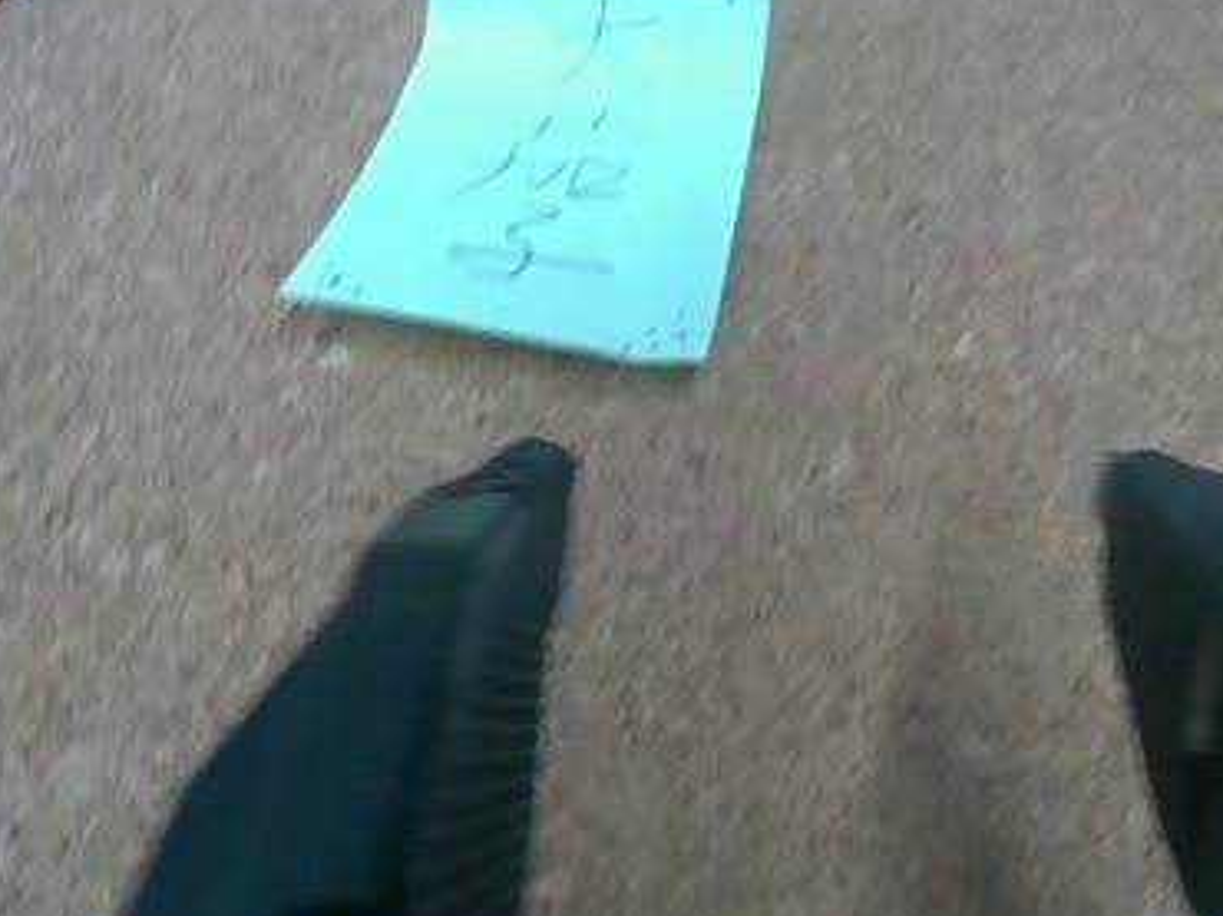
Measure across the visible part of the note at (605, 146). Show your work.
Actual size ≈ 5.0 cm
Edge pixels: (397, 108), (744, 173)
Apparent size = √((744 - 397)² + (173 - 108)²) = 353 px
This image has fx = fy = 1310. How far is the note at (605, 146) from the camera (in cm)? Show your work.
Depth = focal length · actual size / apparent size = 1310 · 5.0 / 353 = 18.6 cm
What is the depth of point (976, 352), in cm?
16.3
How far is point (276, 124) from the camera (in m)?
0.18
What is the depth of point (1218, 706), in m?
0.09
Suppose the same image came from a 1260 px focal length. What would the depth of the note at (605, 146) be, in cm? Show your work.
Depth = focal length · actual size / apparent size = 1260 · 5.0 / 353 = 17.8 cm
